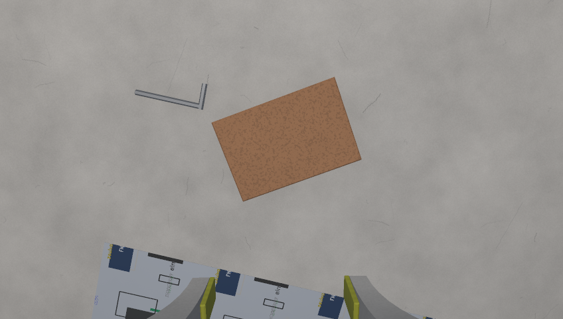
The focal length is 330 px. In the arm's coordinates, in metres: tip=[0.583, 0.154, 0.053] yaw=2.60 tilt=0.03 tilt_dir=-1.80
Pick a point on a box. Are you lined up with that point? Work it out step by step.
Box: pixel (287, 139)
Going straight down, the gripper lands at: (280, 192)
Gap right in the image ≈ 0.005 m
Gap up in the image ≈ 0.044 m
Image right, in the arm's axes = (cos(yaw), sin(yaw)) = (cos(2.60), sin(2.60)) = (-0.857, 0.516)
Image up, in the arm's axes = (-sin(yaw), cos(yaw)) = (-0.516, -0.857)
Move = gap right · image right + gap up · image up = 0.005 · (-0.857, 0.516) + 0.044 · (-0.516, -0.857) = (-0.027, -0.035) m
New position = tip + move = (0.583, 0.154) + (-0.027, -0.035) = (0.556, 0.119) m
Distance to move = √((-0.027)² + (-0.035)²) = 0.044 m
Lined up (within 0.02 m)? 0.044 ≥ 0.02, so no
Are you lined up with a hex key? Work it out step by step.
Hex key: pixel (176, 100)
Going straight down, the gripper lands at: (280, 192)
Gap right in the image ≈ -0.073 m
Gap up in the image ≈ 0.069 m
Image right, in the arm's axes = (cos(yaw), sin(yaw)) = (cos(2.60), sin(2.60)) = (-0.857, 0.516)
Image up, in the arm's axes = (-sin(yaw), cos(yaw)) = (-0.516, -0.857)
Move = gap right · image right + gap up · image up = -0.073 · (-0.857, 0.516) + 0.069 · (-0.516, -0.857) = (0.027, -0.097) m
New position = tip + move = (0.583, 0.154) + (0.027, -0.097) = (0.610, 0.057) m
Distance to move = √(0.027² + (-0.097)²) = 0.101 m
Lined up (within 0.02 m)? 0.101 ≥ 0.02, so no
